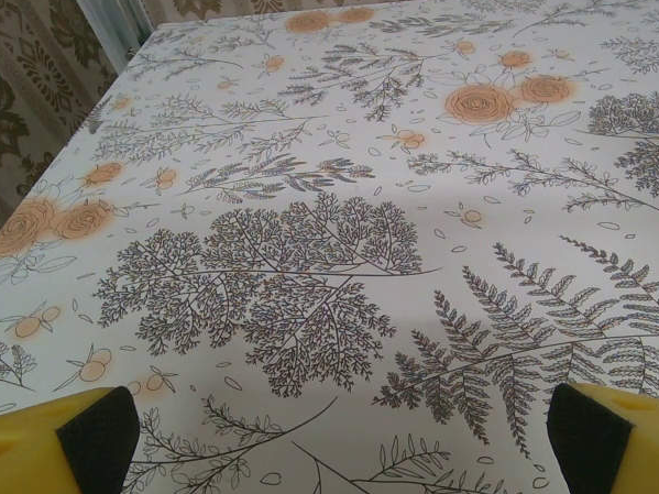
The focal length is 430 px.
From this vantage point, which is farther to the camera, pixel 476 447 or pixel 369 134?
pixel 369 134

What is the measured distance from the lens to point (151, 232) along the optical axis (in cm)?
23.1

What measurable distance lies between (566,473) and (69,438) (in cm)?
9.6

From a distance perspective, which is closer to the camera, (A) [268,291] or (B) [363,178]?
(A) [268,291]

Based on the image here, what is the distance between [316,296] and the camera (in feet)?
0.624

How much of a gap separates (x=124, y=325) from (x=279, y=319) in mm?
73

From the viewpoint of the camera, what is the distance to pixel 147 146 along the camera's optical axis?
0.282 m

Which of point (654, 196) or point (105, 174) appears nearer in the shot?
point (654, 196)

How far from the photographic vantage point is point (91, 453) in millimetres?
79

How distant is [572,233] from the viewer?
191mm

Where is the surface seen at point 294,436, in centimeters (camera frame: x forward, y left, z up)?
(15.4, 1.3, -6.8)

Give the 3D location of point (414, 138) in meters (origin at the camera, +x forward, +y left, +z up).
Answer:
(0.248, -0.049, 0.063)

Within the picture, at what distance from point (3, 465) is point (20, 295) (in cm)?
18.9

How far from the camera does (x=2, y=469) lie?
0.061 metres

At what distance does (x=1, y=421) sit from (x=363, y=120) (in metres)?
0.234

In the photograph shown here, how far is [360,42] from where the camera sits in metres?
0.330

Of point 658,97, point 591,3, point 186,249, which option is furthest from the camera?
point 591,3

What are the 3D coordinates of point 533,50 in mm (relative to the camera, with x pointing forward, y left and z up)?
(289, -139, 134)

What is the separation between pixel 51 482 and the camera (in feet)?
0.225

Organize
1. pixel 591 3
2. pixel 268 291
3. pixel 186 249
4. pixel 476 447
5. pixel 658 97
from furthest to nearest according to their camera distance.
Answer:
pixel 591 3
pixel 658 97
pixel 186 249
pixel 268 291
pixel 476 447

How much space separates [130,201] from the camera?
24.9 cm

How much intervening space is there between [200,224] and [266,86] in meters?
0.133

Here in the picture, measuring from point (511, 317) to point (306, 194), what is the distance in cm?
11.9
